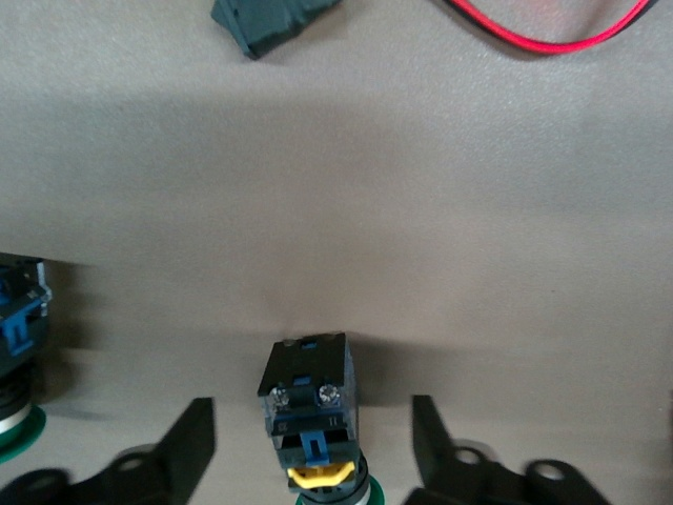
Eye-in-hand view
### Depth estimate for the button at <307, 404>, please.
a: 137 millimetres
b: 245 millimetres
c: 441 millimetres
a

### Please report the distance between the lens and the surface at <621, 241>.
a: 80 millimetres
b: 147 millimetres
b

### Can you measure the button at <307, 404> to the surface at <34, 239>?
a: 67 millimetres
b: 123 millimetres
b

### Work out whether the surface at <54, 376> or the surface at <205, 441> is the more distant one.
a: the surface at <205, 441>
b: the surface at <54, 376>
b

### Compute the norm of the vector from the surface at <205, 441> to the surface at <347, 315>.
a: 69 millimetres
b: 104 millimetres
a

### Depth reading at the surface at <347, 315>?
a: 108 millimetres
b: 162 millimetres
b

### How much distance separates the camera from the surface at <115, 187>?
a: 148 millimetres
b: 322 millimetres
a

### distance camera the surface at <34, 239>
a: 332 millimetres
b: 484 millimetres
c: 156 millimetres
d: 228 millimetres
c

